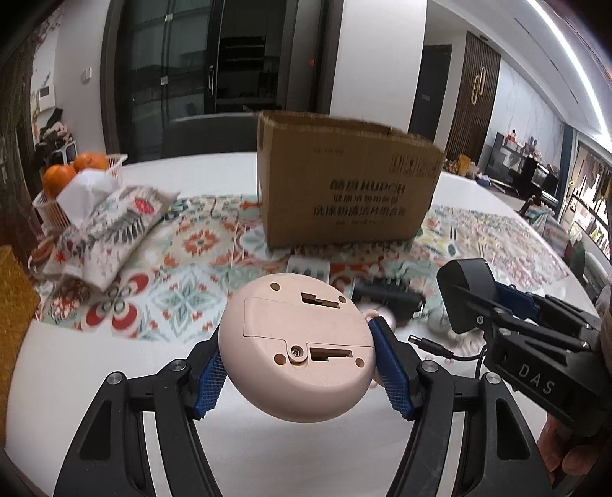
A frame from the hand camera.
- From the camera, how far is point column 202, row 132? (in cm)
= 61.9
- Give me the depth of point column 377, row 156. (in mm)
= 230
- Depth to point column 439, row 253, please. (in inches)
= 12.8
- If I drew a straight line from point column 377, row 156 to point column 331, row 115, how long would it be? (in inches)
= 51.4
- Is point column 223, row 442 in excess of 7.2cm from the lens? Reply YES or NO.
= YES
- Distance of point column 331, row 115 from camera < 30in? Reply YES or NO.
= NO
